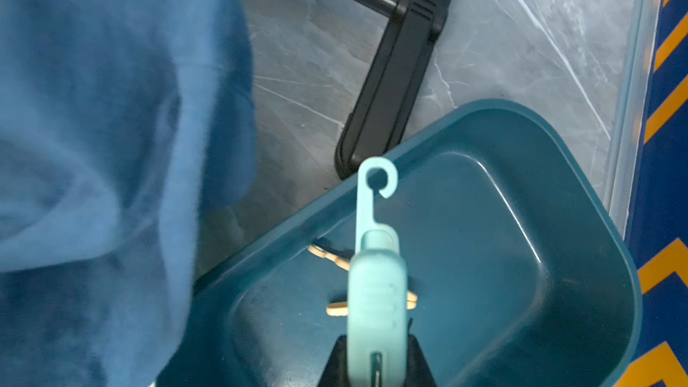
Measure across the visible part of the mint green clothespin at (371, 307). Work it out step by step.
Real size ~ 1.3 cm
Endpoints: (348, 307), (405, 307)
Size in the image = 405 - 348 = 57 px
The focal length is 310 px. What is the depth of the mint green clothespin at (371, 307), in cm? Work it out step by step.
Distance from the camera = focal length * real size / size in the image = 310 * 1.3 / 57 = 7.1 cm
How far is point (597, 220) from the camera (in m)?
0.185
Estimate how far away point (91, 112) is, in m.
0.080
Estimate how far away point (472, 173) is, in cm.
23.6
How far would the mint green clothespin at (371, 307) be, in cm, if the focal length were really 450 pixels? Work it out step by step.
Distance from the camera = focal length * real size / size in the image = 450 * 1.3 / 57 = 10.3 cm
